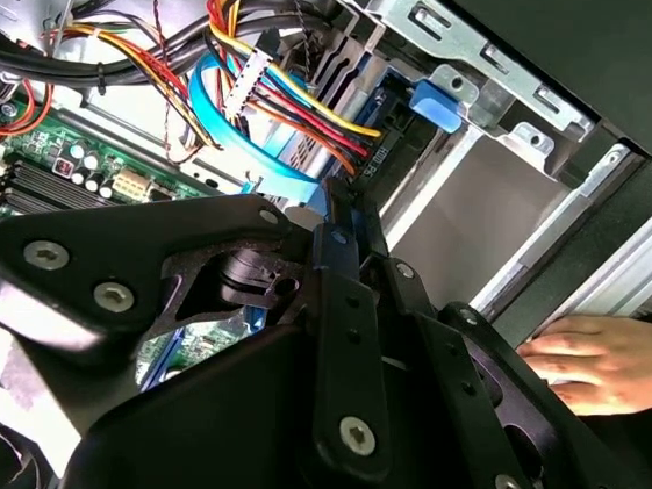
farther from camera (point (298,146) vs point (266,234)): Point (298,146)
point (463,371) z-depth: 9.1 cm
range point (632,261) to point (337,245): 37.9 cm
point (568,444) depth estimate: 8.9 cm
point (335,306) vs point (337,245) farther: Point (337,245)
